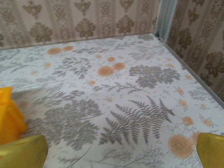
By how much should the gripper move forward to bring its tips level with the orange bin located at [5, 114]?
9.6 cm
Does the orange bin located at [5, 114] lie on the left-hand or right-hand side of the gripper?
Left
